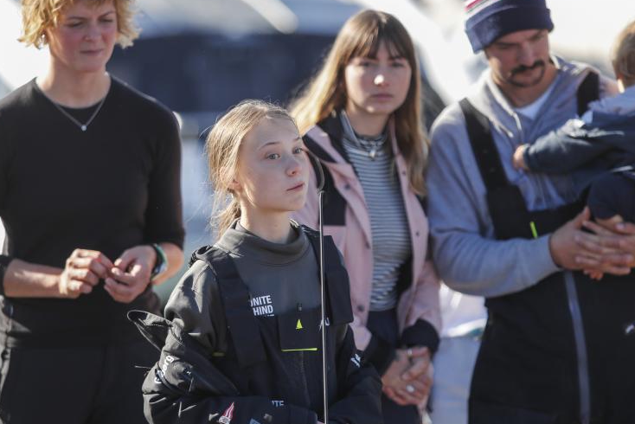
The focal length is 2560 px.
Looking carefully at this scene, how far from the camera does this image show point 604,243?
7078 millimetres

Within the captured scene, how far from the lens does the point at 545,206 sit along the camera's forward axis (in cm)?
754

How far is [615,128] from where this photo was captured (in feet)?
24.0

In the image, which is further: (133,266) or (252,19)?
(252,19)

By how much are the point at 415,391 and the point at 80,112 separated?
136 centimetres

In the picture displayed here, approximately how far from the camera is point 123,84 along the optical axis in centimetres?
759

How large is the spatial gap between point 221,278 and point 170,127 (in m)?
1.71

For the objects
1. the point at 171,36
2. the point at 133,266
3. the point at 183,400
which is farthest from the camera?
the point at 171,36

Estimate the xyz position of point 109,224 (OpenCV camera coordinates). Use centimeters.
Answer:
(-59, 4, 728)

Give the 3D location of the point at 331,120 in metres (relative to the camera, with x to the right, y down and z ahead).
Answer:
(0.04, -0.28, 7.85)

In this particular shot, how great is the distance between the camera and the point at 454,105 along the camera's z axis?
25.8 feet

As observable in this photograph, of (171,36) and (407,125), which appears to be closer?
(407,125)

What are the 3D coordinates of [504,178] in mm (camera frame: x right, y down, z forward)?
(549, -98, 7517)

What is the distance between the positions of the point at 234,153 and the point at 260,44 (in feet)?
44.6

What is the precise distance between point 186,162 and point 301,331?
35.5 ft

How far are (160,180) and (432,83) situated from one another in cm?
1225

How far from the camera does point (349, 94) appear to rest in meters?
7.85

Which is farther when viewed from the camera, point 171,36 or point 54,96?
point 171,36

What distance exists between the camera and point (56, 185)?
7091 mm

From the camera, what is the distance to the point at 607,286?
7.32m

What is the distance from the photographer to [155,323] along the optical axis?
19.7 ft

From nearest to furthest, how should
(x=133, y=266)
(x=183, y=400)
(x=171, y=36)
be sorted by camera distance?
(x=183, y=400)
(x=133, y=266)
(x=171, y=36)

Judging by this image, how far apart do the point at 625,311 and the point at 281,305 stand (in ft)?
5.35
